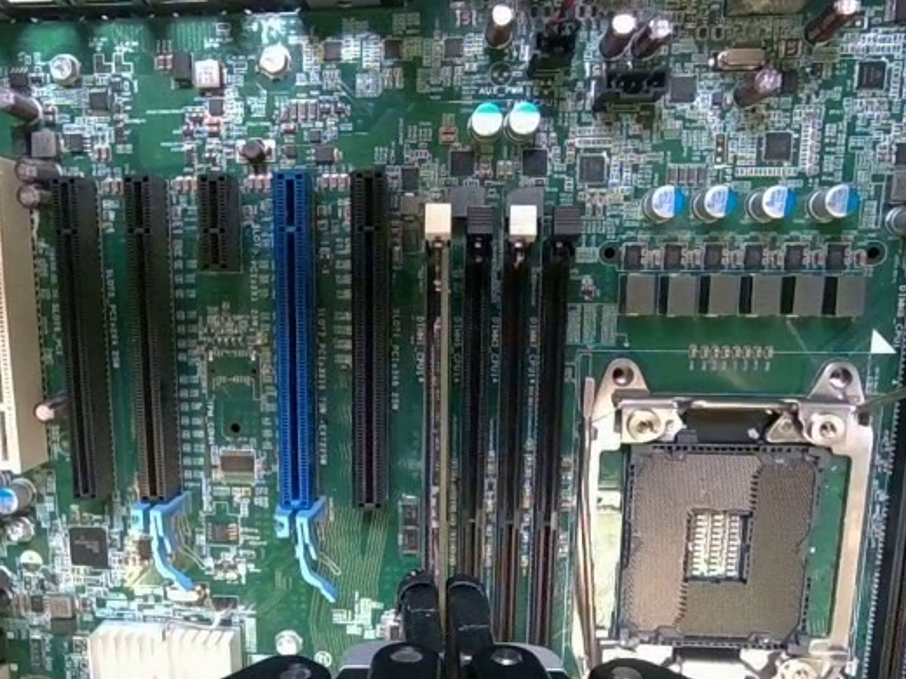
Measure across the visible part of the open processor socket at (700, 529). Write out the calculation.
True span ≈ 7.6 cm
Edge pixels: (579, 523), (861, 537)
Apparent span = sqrt((861 - 579)^2 + (537 - 523)^2) = 282 px
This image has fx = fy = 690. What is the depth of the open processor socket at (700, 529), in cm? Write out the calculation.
Distance from the camera = focal length * true span / apparent span = 690 * 7.6 / 282 = 18.6 cm
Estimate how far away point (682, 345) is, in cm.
18.2
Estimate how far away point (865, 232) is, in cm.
17.3
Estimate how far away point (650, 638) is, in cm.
19.3
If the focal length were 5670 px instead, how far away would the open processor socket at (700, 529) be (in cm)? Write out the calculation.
Distance from the camera = focal length * true span / apparent span = 5670 * 7.6 / 282 = 152.8 cm
